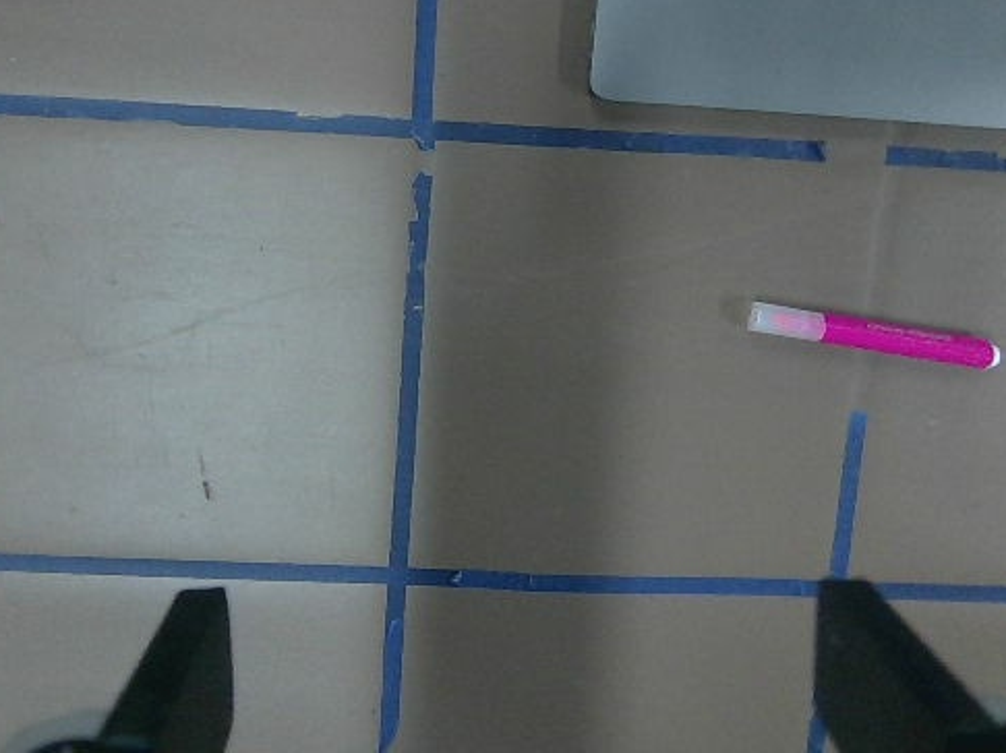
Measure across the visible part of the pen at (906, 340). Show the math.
Physical span ≈ 13.4 cm
Opposite edges: (749, 314), (1000, 356)
Apparent span = √((1000 - 749)² + (356 - 314)²) = 254 px
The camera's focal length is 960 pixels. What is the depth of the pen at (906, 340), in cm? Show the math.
Depth = focal length · physical span / apparent span = 960 · 13.4 / 254 = 50.6 cm
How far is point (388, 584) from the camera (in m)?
0.516
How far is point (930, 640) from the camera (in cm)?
53.5
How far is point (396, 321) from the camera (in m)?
0.495
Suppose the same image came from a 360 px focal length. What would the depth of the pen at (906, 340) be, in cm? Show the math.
Depth = focal length · physical span / apparent span = 360 · 13.4 / 254 = 19.0 cm
